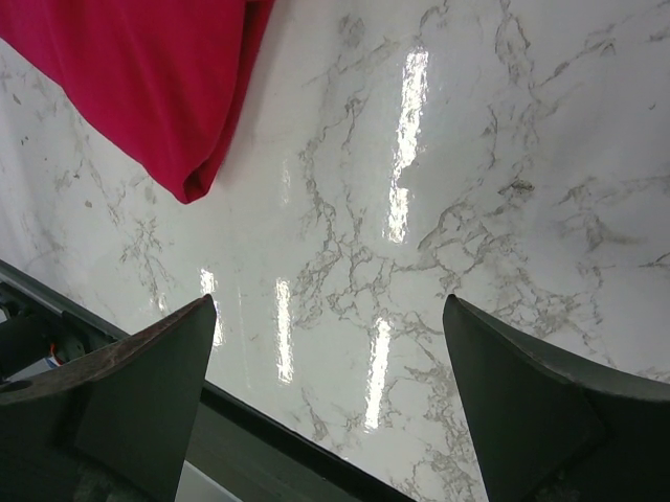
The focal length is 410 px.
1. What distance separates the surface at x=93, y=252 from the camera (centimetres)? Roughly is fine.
About 38 centimetres.
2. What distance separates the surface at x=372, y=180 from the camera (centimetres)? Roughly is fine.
About 20 centimetres.
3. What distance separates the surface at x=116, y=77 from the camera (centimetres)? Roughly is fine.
About 21 centimetres.
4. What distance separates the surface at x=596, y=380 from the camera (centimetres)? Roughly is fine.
About 8 centimetres.
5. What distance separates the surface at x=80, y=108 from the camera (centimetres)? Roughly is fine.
About 23 centimetres.
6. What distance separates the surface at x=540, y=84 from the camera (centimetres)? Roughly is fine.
About 15 centimetres.
